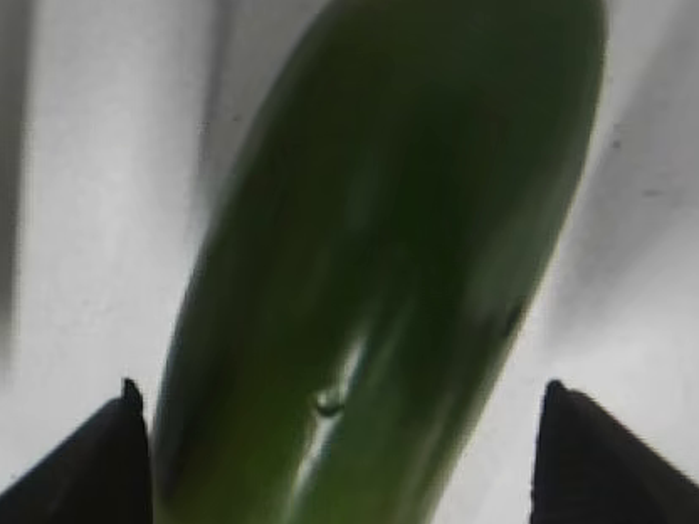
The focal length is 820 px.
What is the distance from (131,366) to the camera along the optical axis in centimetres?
16.1

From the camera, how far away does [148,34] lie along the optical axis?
12.8cm

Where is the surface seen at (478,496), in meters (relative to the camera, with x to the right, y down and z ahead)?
(0.026, 0.048, 0.166)

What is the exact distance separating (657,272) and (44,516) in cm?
10.0

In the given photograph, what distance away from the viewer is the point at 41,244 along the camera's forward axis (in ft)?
0.490

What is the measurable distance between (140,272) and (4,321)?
0.031 metres

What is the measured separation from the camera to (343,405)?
10.6cm

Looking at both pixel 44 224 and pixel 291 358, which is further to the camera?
pixel 44 224

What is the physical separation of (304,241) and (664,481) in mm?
50

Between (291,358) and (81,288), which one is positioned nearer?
(291,358)

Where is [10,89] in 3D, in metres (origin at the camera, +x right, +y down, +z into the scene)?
(-0.055, -0.028, 0.135)

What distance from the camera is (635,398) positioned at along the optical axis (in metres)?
0.150

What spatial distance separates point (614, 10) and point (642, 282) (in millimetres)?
45

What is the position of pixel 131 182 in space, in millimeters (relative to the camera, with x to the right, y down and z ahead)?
(-37, -14, 141)

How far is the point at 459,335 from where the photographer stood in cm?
10.8

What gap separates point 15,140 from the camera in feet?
0.458

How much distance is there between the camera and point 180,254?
5.77 inches

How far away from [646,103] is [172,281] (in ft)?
0.279

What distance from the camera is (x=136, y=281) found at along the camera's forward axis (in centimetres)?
15.1

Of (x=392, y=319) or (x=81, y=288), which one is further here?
(x=81, y=288)
